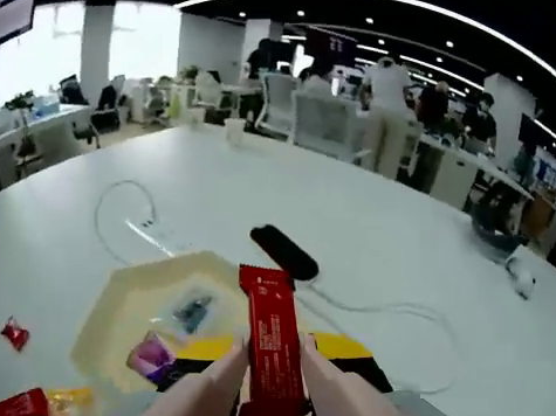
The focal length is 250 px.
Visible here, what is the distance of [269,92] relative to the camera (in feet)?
6.711

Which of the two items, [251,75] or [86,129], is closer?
[86,129]

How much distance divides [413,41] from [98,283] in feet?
19.695

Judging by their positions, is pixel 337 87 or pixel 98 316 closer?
pixel 98 316

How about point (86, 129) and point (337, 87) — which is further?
point (337, 87)

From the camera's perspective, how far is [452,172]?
1956mm

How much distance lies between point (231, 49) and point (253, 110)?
302.0 centimetres

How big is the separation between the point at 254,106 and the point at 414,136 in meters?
2.807

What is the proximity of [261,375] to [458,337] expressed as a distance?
0.304 metres

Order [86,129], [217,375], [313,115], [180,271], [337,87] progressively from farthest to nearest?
[337,87], [86,129], [313,115], [180,271], [217,375]

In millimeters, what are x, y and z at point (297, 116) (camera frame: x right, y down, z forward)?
(136, -626, 1604)

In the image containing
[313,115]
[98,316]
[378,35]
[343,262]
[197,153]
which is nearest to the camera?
[98,316]

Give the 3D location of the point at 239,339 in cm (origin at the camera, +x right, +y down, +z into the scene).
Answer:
(-1.7, 5.8, 9.8)

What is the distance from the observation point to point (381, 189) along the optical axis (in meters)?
0.618

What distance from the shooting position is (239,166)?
596 mm

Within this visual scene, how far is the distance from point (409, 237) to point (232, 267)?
0.348 metres

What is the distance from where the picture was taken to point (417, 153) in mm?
2077

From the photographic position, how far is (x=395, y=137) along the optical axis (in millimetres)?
1874

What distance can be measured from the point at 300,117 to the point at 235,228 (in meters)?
1.400

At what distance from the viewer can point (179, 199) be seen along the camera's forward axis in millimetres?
426

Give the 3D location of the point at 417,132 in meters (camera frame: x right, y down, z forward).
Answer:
(1.300, -0.720, 1.985)

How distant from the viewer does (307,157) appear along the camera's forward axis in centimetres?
75.1

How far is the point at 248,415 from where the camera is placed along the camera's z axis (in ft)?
0.255
